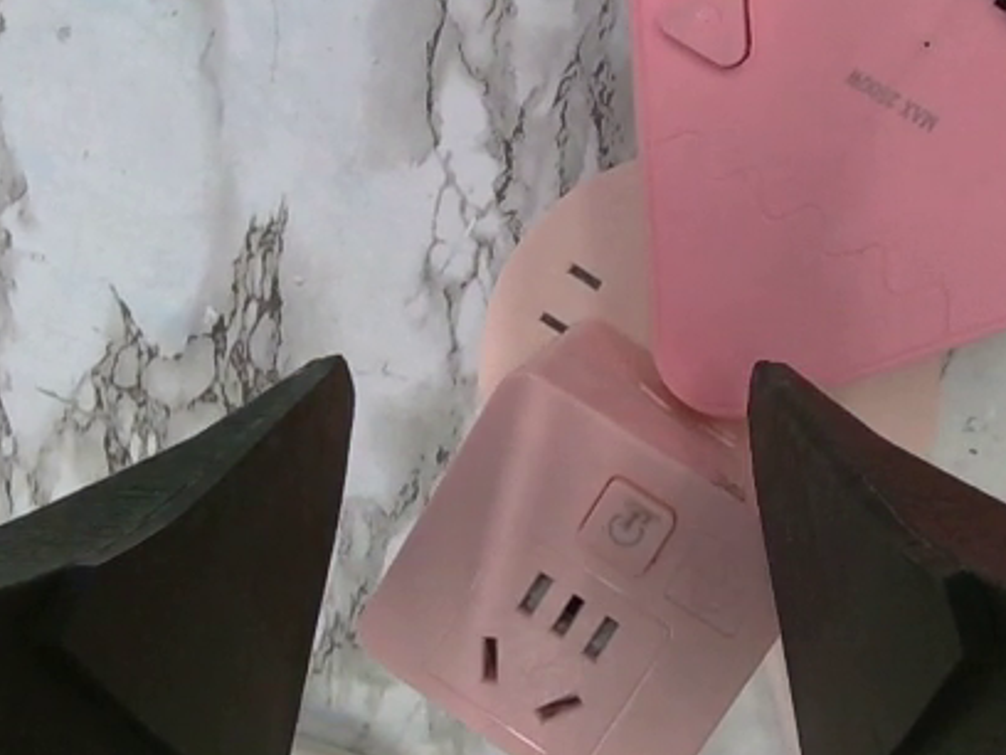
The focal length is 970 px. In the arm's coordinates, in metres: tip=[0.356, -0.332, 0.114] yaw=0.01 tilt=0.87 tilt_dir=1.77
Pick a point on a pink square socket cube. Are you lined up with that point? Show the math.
Pink square socket cube: at (575, 593)
Going straight down, the gripper lands at: (561, 376)
Gap right in the picture ≈ 0.003 m
Gap up in the picture ≈ -0.035 m
Picture right, in the arm's axes = (cos(yaw), sin(yaw)) = (cos(0.01), sin(0.01)) = (1.000, 0.010)
Picture up, in the arm's axes = (-sin(yaw), cos(yaw)) = (-0.010, 1.000)
Move = gap right × picture right + gap up × picture up = 0.003 × (1.000, 0.010) + (-0.035) × (-0.010, 1.000) = (0.003, -0.035) m
Goal = tip + move = (0.356, -0.332) + (0.003, -0.035) = (0.359, -0.367) m
Distance to move = √(0.003² + (-0.035)²) = 0.035 m
Lined up (within 0.02 m)? 0.035 ≥ 0.02, so no
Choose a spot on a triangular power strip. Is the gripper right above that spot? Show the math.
Triangular power strip: at (893, 169)
Going straight down, the gripper lands at: (561, 376)
Gap right in the picture ≈ 0.052 m
Gap up in the picture ≈ 0.032 m
Picture right, in the arm's axes = (cos(yaw), sin(yaw)) = (cos(0.01), sin(0.01)) = (1.000, 0.010)
Picture up, in the arm's axes = (-sin(yaw), cos(yaw)) = (-0.010, 1.000)
Move = gap right × picture right + gap up × picture up = 0.052 × (1.000, 0.010) + 0.032 × (-0.010, 1.000) = (0.052, 0.033) m
Goal = tip + move = (0.356, -0.332) + (0.052, 0.033) = (0.408, -0.299) m
Distance to move = √(0.052² + 0.033²) = 0.062 m
Lined up (within 0.02 m)? 0.062 ≥ 0.02, so no
